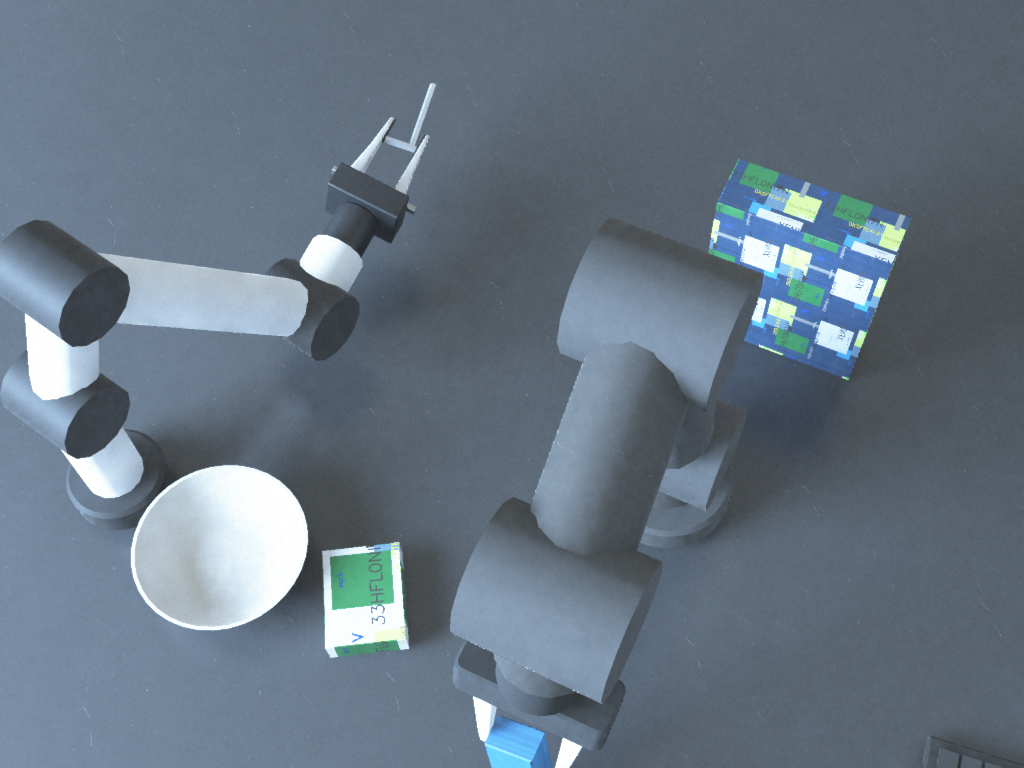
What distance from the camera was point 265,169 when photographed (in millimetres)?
1468

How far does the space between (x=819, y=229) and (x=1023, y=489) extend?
331 mm

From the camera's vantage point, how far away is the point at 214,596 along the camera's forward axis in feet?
4.00

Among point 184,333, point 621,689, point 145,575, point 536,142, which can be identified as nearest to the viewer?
point 621,689

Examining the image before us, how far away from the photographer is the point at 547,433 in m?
1.30

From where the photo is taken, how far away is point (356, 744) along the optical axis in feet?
3.78

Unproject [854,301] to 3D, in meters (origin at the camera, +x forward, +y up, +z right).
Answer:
(1.205, 0.075, 0.311)

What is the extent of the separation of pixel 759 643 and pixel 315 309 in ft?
1.67

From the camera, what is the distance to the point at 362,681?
1180 mm

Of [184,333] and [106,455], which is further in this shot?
[184,333]

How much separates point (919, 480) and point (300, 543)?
585 mm

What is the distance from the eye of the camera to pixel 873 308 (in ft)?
3.94

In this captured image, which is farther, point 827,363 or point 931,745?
point 827,363

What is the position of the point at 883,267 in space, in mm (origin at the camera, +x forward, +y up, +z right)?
(1147, 101, 322)

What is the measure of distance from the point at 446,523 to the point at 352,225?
0.31m

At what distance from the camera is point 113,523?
124.1 cm

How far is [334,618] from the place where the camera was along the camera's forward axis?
1.18 meters
